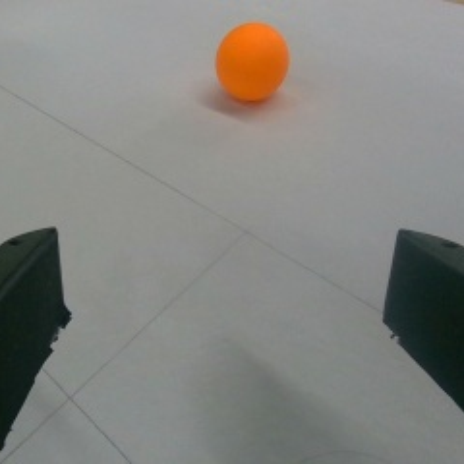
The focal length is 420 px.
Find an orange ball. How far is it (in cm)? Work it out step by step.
Location: (252, 53)
Edges: (225, 88), (279, 35)
Size in the image = √((279 − 225)² + (88 − 35)²) = 76 px
Actual size ≈ 3.8 cm
Distance = focal length × actual size / size in the image = 420 × 3.8 / 76 = 21.0 cm
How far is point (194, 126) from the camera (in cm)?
22.9
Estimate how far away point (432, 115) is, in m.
0.23
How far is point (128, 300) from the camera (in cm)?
15.7
